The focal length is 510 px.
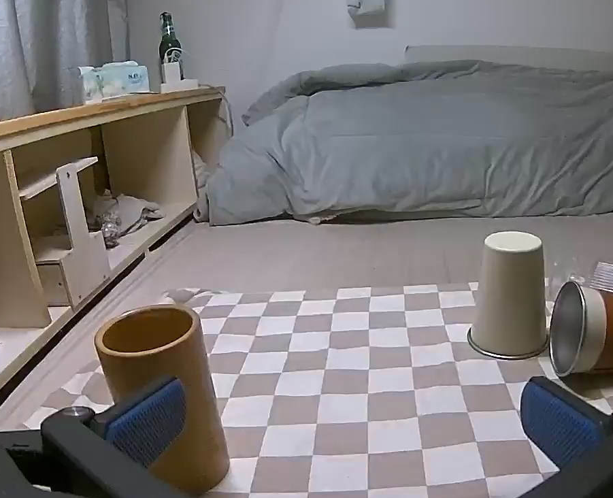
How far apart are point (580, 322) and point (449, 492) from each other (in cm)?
18.2

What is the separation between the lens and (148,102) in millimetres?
1018

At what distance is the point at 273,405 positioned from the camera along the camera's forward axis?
0.418 meters

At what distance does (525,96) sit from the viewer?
1239mm

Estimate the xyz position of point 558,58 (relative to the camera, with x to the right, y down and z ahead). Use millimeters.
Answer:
(757, -590, 1338)

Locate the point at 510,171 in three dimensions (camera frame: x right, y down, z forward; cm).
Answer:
(47.4, -18.5, 111.3)

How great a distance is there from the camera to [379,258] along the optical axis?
0.934 metres

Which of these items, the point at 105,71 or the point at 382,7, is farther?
the point at 382,7

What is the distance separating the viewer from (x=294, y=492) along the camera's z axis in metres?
0.318

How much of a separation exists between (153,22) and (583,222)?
139.3 cm

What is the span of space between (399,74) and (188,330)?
123.8 centimetres

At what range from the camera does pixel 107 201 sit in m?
1.045

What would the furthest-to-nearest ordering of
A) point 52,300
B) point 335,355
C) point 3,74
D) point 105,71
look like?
point 105,71 > point 3,74 > point 52,300 > point 335,355

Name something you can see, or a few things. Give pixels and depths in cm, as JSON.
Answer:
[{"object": "checkered cloth", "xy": [355, 378], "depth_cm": 44.3}, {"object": "cream cup", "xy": [511, 296], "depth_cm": 43.4}, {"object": "bamboo cup", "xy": [197, 414], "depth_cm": 31.3}, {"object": "grey duvet", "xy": [525, 140], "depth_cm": 113.4}, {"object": "bottle", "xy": [169, 41], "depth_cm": 144.7}]

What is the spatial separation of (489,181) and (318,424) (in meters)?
0.889

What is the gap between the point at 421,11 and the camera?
4.538ft

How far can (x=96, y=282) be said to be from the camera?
0.779 meters
